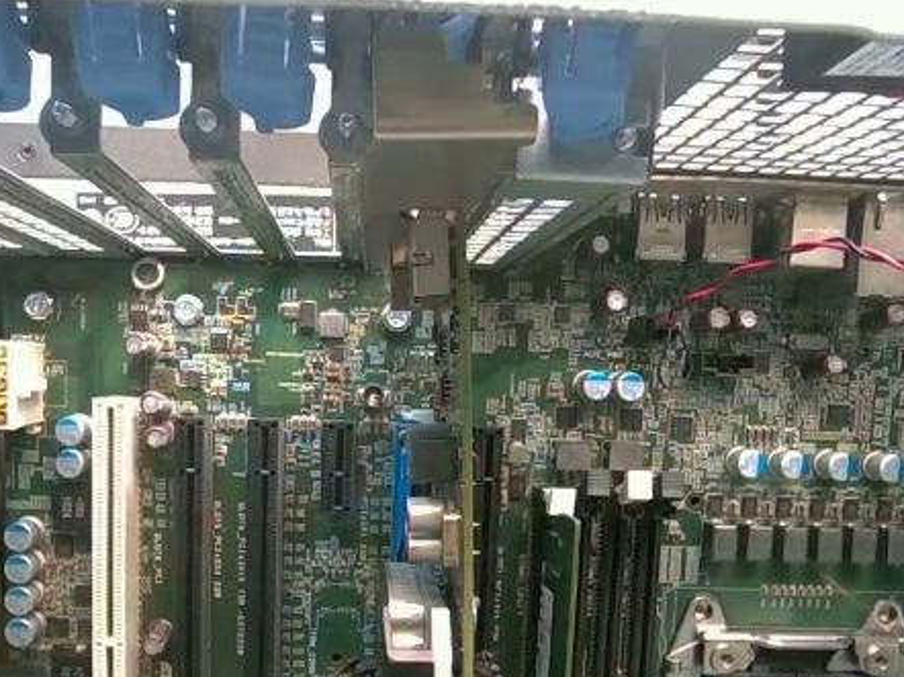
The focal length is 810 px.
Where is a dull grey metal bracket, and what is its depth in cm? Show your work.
Position in the image: (434, 133)
Edge pixels: (370, 145), (514, 161)
Apparent size = √((514 - 370)² + (161 - 145)²) = 145 px
Real size ≈ 2.2 cm
Distance = focal length × real size / apparent size = 810 × 2.2 / 145 = 12.3 cm
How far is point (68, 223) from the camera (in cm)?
17.5
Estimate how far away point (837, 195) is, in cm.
19.7
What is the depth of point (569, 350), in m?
0.229
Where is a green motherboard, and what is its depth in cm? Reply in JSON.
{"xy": [322, 360], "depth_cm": 22.8}
